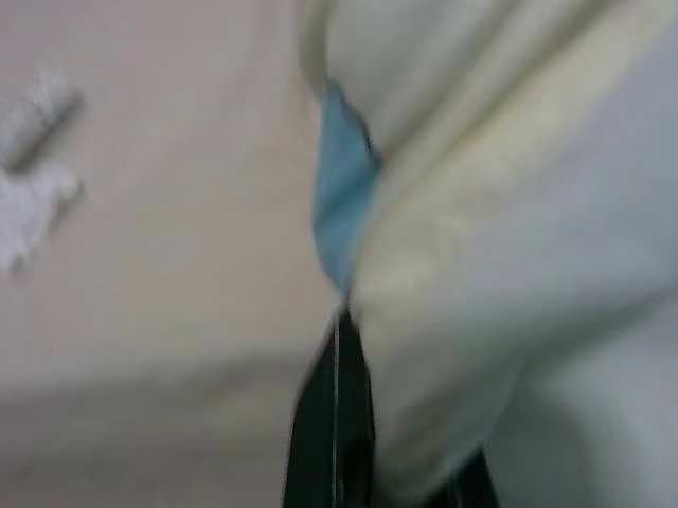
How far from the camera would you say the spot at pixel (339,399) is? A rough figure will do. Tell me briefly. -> It's about 7 cm away.
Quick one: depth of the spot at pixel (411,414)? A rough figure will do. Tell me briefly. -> The spot at pixel (411,414) sits about 7 cm away.
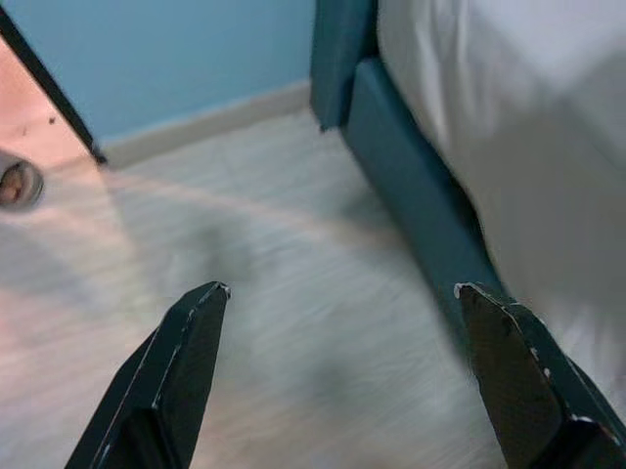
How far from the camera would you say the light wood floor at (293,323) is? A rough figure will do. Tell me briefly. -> It's about 76 cm away.
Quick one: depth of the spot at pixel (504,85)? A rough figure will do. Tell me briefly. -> The spot at pixel (504,85) sits about 41 cm away.
